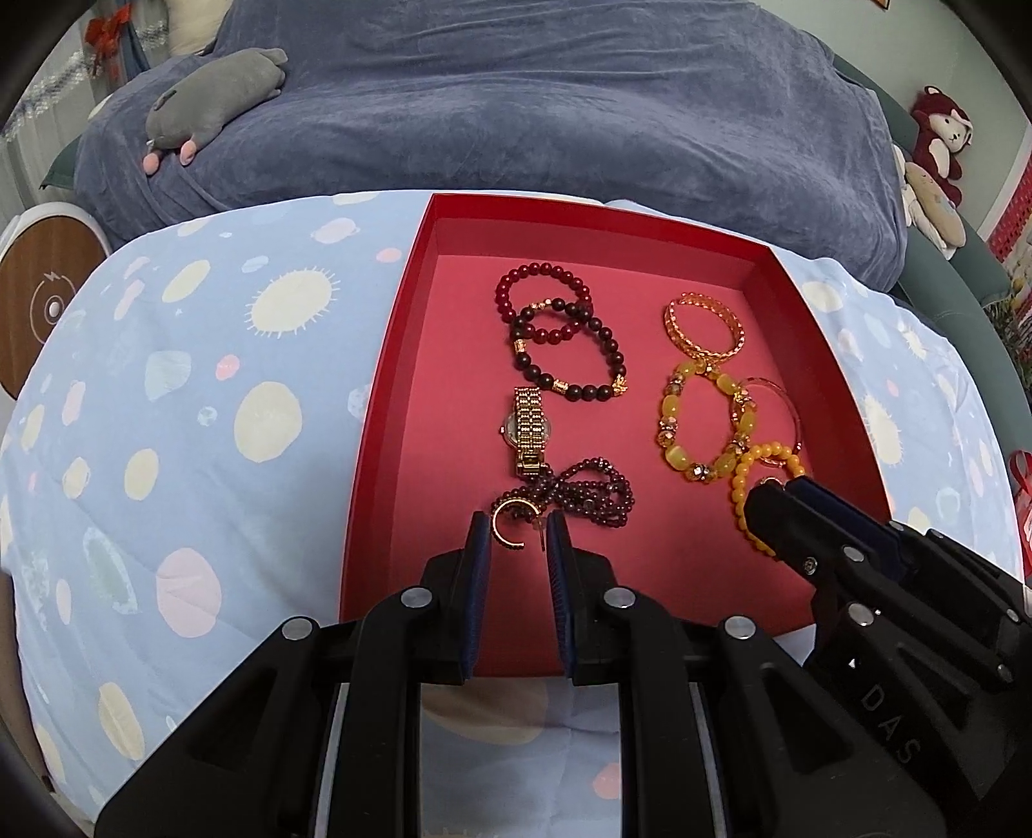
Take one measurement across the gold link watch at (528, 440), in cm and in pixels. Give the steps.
True size ≈ 4.0 cm
Edges: (514, 392), (538, 474)
Size in the image = sqrt((538 - 514)^2 + (474 - 392)^2) = 85 px
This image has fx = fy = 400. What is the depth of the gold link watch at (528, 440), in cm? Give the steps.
Distance = focal length * true size / size in the image = 400 * 4.0 / 85 = 18.8 cm
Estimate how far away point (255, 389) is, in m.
0.189
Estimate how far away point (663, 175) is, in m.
0.616
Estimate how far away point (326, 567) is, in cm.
14.9
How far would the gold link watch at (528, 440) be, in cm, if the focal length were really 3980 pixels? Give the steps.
Distance = focal length * true size / size in the image = 3980 * 4.0 / 85 = 187.3 cm
